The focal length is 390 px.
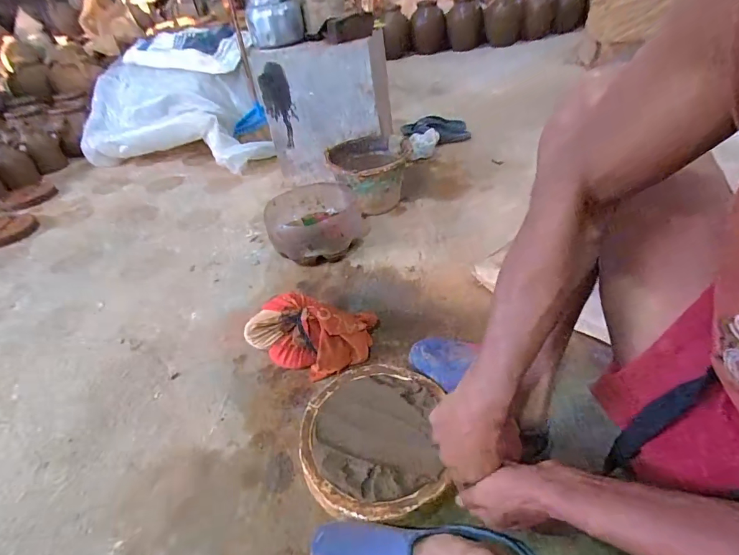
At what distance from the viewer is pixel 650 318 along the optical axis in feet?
1.41

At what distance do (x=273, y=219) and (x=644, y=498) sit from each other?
3.256ft

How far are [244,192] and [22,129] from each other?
1116mm

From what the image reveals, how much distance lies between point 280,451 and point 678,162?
23.41 inches

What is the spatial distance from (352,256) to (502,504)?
0.69m

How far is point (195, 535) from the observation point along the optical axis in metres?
0.52

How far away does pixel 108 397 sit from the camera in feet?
2.38

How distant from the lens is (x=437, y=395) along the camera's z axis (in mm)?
596

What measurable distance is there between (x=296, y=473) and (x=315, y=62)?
1.06 metres

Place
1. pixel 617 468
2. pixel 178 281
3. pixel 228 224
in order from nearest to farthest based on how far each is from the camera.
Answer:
pixel 617 468 < pixel 178 281 < pixel 228 224

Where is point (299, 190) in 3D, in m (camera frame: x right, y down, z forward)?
(-0.190, -0.233, 1.068)

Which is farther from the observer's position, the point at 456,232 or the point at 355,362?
the point at 456,232

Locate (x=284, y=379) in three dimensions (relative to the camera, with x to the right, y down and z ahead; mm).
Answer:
(-158, 190, 716)

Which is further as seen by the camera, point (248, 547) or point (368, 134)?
point (368, 134)

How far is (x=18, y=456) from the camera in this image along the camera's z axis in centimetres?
64.3

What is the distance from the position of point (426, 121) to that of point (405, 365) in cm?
110.8

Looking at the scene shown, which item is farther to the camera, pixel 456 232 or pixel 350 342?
pixel 456 232

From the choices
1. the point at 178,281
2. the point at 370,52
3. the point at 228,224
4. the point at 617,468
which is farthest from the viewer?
the point at 228,224

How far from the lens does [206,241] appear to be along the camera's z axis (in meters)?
1.14

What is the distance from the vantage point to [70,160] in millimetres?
1828

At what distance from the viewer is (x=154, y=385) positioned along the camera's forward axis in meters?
0.75

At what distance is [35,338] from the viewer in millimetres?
866

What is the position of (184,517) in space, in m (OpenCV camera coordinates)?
(-0.263, 0.341, 0.535)
